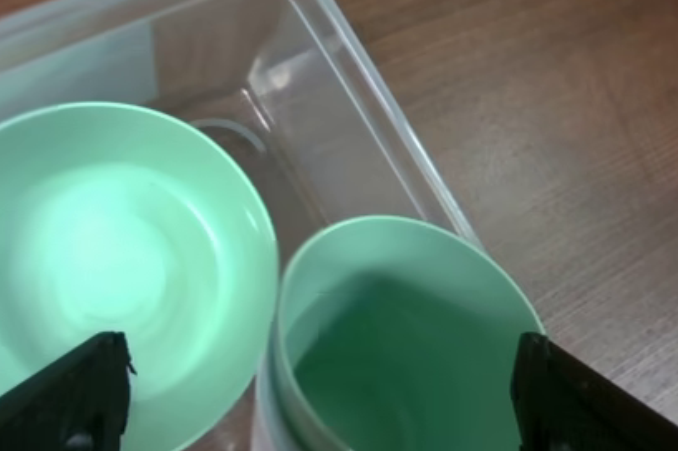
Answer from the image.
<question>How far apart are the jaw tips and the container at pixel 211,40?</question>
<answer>0.151 metres</answer>
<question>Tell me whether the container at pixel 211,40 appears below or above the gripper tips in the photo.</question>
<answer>above</answer>
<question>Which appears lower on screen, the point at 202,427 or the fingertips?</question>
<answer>the point at 202,427</answer>
